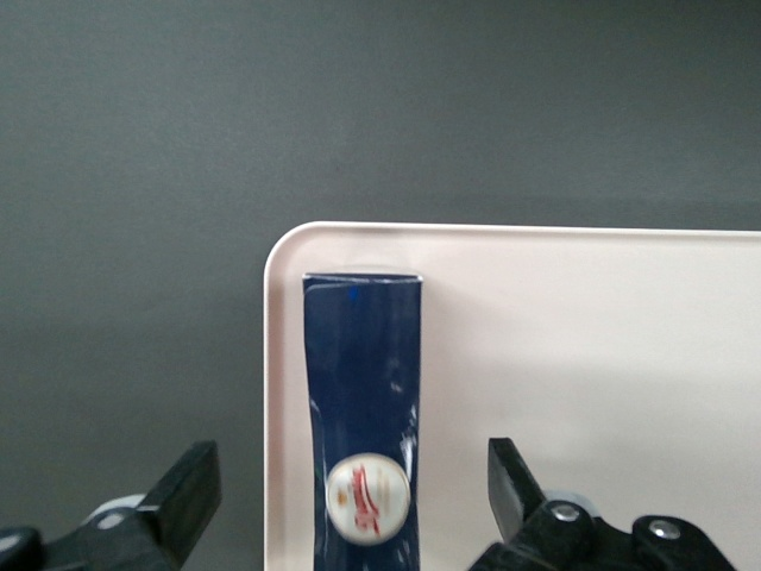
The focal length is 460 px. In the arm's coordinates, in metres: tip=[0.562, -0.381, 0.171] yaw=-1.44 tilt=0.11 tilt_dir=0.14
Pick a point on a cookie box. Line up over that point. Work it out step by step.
Cookie box: pixel (363, 369)
Spot straight below the gripper: (357, 398)
Error right in the picture ~ 0.003 m
Error up in the picture ~ 0.013 m
Picture right, in the arm's axes = (cos(yaw), sin(yaw)) = (cos(-1.44), sin(-1.44)) = (0.130, -0.991)
Picture up, in the arm's axes = (-sin(yaw), cos(yaw)) = (0.991, 0.130)
Move = error right * picture right + error up * picture up = 0.003 * (0.130, -0.991) + 0.013 * (0.991, 0.130) = (0.013, -0.001) m
Target = tip + move = (0.562, -0.381) + (0.013, -0.001) = (0.575, -0.382) m
Length of the move = sqrt(0.013**2 + (-0.001)**2) = 0.013 m
Lined up before moving (within 0.02 m)? 0.013 < 0.02, so yes
